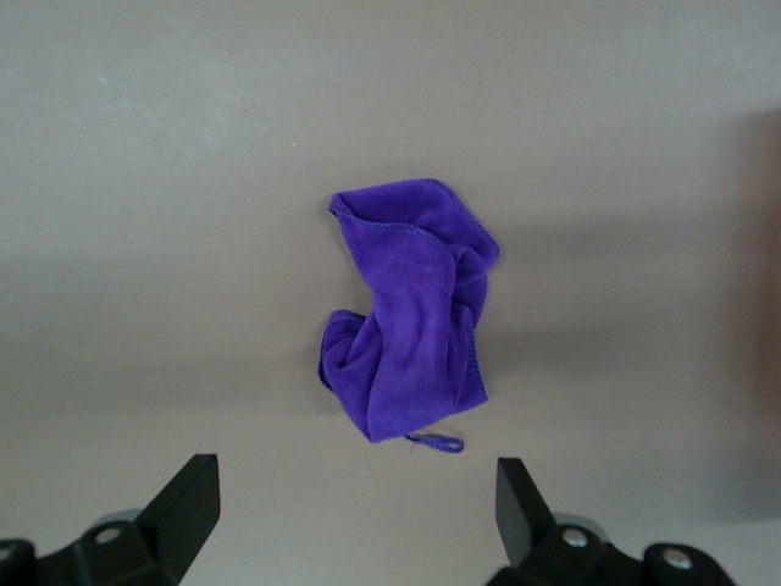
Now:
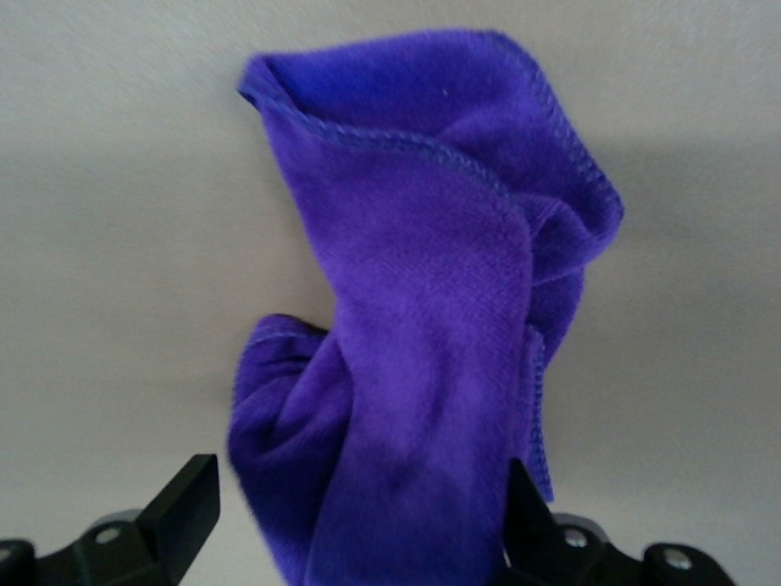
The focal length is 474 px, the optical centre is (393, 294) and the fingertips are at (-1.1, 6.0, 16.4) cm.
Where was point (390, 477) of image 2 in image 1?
[402, 364]
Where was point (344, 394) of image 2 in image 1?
[378, 341]
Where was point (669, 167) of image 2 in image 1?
[519, 228]
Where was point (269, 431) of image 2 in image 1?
[343, 360]
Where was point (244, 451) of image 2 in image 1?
[334, 369]
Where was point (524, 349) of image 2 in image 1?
[459, 313]
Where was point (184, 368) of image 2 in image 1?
[293, 342]
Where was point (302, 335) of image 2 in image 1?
[354, 318]
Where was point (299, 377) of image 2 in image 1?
[356, 336]
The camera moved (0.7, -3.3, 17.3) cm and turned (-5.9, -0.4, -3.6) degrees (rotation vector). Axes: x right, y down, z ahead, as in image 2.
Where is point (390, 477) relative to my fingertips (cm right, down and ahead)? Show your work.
Match in image 1: (402, 364)
Lens distortion: small
With the camera's turn undone = (402, 364) rotated by (5.9, 0.4, 3.6) degrees = (402, 315)
Shift in y = 315 - 477 = -162 px
Pixels from centre = 315 - 294 = 21 px
Depth = (focal length * move down - pixels from centre * move ahead) / shift = (474 * (-3.3) - 21 * 17.3) / (-162) = (-1564.2 - 363.3) / (-162) = -1927.5 / (-162) = 11.9 cm
Right of the camera = (x - centre x) * depth / focal length = (390 - 393) * 11.9 / 474 = -0.1 cm
Down from the camera = (y - centre y) * depth / focal length = (477 - 294) * 11.9 / 474 = 4.6 cm
From the fingertips = (right, down, depth) - fingertips = (-0.1, 4.6, 11.9) - (-1.1, 6.0, 16.4) = (1.0, -1.4, -4.5) cm
Would closing now pinch that exact spot? no
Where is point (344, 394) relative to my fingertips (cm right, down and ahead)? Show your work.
Match in image 1: (378, 341)
Lens distortion: small
With the camera's turn undone = (378, 341) rotated by (5.9, 0.4, 3.6) degrees = (380, 291)
Shift in y = 291 - 394 = -103 px
Pixels from centre = 291 - 294 = -3 px
Depth = (focal length * move down - pixels from centre * move ahead) / shift = (474 * (-3.3) - (-3) * 17.3) / (-103) = (-1564.2 - (-51.9)) / (-103) = -1512.3 / (-103) = 14.7 cm
Right of the camera = (x - centre x) * depth / focal length = (344 - 393) * 14.7 / 474 = -1.5 cm
Down from the camera = (y - centre y) * depth / focal length = (394 - 294) * 14.7 / 474 = 3.1 cm
From the fingertips = (right, down, depth) - fingertips = (-1.5, 3.1, 14.7) - (-1.1, 6.0, 16.4) = (-0.4, -2.9, -1.7) cm
Would closing now pinch that exact spot? no
